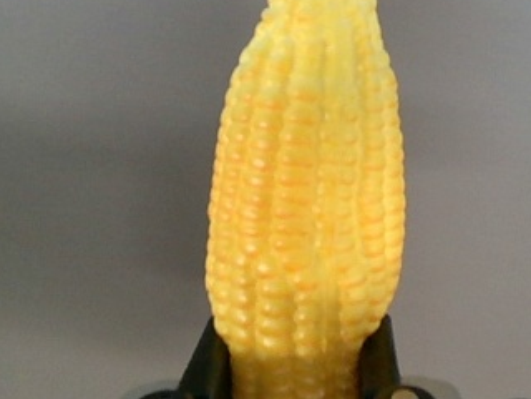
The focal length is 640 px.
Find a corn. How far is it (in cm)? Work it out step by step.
Location: (307, 198)
Endpoints: (209, 201), (403, 212)
Size in the image = sqrt((403 - 209)^2 + (212 - 201)^2) = 194 px
Real size: about 4.2 cm
Depth = focal length * real size / size in the image = 640 * 4.2 / 194 = 13.9 cm
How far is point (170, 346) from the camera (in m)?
0.37
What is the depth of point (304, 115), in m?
0.13
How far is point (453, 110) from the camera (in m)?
0.30
